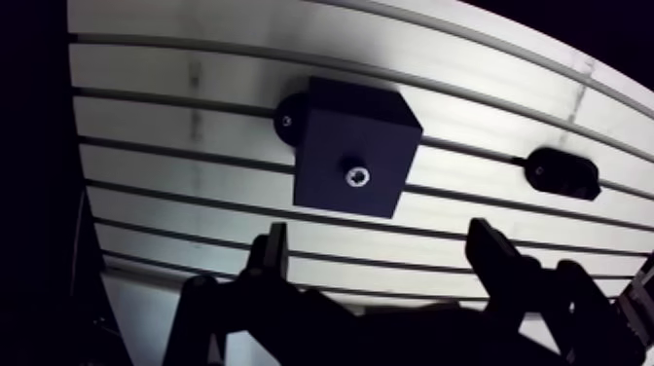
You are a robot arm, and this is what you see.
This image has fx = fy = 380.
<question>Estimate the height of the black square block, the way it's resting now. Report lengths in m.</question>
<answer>0.077 meters.</answer>
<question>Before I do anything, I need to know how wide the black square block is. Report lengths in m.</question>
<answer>0.074 meters.</answer>
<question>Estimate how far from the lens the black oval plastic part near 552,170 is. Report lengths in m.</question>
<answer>0.310 meters.</answer>
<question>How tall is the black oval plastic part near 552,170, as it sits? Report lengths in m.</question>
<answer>0.039 meters.</answer>
